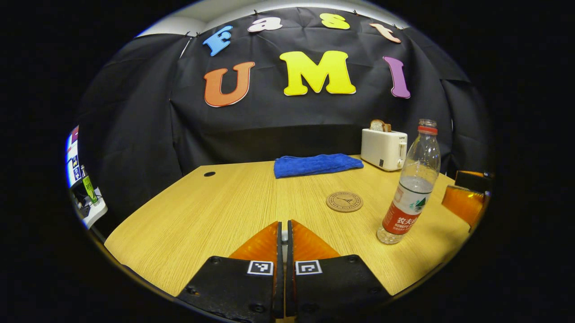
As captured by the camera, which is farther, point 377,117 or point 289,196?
point 377,117

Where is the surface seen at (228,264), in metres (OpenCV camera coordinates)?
(-0.035, 0.069, 0.061)

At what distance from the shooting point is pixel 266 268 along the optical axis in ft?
0.20

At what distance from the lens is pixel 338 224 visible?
0.765 ft

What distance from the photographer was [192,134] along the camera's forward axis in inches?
26.36

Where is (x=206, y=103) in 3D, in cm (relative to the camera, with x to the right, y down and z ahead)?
(-42.4, -37.4, 61.4)

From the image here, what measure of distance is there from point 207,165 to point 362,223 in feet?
2.37

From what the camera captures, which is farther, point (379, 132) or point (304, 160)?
point (304, 160)

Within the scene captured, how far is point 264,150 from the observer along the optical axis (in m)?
0.66

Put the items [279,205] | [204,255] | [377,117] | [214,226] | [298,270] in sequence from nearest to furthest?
[298,270] → [204,255] → [214,226] → [279,205] → [377,117]

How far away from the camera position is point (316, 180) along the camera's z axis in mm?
444

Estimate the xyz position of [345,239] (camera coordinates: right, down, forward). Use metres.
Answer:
(0.098, 0.139, 0.192)

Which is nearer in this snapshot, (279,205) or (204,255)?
(204,255)

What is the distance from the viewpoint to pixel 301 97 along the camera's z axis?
57.4 centimetres

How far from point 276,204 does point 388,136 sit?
42.9cm

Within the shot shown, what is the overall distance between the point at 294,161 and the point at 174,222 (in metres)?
0.48

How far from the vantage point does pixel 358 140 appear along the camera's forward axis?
61.4 cm

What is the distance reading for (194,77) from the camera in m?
0.56

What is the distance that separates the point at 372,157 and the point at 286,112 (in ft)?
1.39

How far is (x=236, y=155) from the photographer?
0.68 metres

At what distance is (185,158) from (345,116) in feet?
2.94

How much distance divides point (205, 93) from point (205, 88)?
4.4cm

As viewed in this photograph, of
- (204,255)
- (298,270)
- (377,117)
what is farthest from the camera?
(377,117)
